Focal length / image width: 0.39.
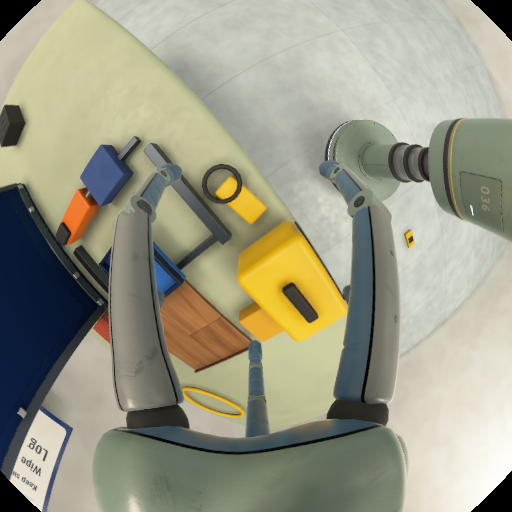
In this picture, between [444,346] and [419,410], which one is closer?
[419,410]

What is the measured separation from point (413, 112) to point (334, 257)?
1.258 meters

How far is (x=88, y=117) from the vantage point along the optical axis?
0.935 ft

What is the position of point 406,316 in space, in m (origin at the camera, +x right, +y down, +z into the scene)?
(1.537, 0.618, 1.589)

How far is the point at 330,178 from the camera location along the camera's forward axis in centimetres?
11.8

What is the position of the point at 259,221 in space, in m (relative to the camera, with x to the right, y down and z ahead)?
(0.007, -0.072, 0.419)

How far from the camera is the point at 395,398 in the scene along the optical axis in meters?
1.513

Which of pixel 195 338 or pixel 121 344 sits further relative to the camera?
pixel 195 338

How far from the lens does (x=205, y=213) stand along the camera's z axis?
14.86 inches

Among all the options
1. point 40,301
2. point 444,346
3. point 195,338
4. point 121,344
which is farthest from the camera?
point 444,346

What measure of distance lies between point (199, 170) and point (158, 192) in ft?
1.063

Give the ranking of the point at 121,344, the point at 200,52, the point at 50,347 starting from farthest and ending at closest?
the point at 200,52 → the point at 50,347 → the point at 121,344

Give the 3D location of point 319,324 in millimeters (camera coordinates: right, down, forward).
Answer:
(132, 142, 387)

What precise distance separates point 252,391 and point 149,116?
0.493 m

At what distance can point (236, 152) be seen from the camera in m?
0.360

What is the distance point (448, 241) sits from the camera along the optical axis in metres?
1.261

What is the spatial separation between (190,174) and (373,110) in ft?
4.118

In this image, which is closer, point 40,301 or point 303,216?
point 40,301

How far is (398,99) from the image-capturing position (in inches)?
32.27

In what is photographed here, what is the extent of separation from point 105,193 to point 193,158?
0.679ft

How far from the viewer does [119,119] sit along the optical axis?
304mm

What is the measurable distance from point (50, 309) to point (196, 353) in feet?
1.488

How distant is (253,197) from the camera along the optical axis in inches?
14.98
